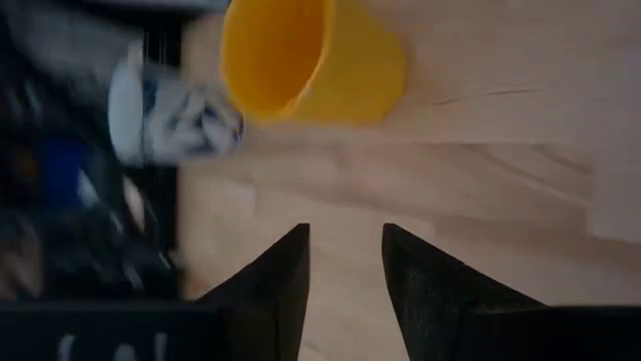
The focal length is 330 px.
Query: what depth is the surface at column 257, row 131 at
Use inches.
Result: 13.2 in from the camera.
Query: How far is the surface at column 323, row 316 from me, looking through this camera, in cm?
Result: Around 28.5 cm.
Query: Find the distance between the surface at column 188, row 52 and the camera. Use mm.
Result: 421 mm from the camera.
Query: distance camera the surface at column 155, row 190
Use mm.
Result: The depth is 433 mm.
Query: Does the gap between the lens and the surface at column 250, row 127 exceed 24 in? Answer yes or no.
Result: no
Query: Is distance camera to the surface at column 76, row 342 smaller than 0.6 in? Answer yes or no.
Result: no
